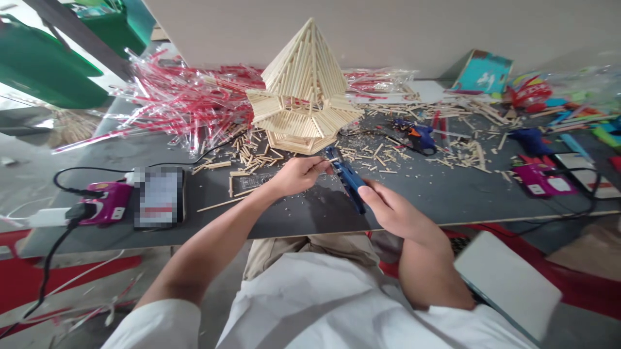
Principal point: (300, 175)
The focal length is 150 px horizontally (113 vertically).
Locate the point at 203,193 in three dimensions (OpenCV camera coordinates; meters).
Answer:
(-0.205, 0.052, 0.324)

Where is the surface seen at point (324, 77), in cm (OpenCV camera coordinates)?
(3.4, -18.3, 21.7)

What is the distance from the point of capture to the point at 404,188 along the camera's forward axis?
35.1 cm

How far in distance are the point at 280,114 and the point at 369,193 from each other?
0.774 feet

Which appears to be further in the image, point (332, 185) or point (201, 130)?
point (201, 130)

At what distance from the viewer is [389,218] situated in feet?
0.649

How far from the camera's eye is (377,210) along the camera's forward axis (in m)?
0.208

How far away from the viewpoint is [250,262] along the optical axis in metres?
0.398

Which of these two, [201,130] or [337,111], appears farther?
[201,130]

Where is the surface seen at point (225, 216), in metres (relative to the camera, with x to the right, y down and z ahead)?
(-0.122, 0.090, 0.250)

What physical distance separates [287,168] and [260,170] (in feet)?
0.403

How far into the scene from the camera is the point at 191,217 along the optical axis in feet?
0.997

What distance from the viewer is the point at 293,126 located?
10.93 inches

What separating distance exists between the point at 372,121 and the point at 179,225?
57.1cm

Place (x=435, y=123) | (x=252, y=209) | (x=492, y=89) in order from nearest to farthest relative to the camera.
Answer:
(x=252, y=209) → (x=435, y=123) → (x=492, y=89)

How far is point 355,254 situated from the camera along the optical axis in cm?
35.5

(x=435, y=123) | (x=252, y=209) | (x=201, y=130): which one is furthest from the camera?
(x=435, y=123)

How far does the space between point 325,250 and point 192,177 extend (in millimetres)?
384

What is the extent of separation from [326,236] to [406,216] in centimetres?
24.2

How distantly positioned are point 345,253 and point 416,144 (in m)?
0.413

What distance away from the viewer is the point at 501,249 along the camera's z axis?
15.50 inches

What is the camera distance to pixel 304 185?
0.246m
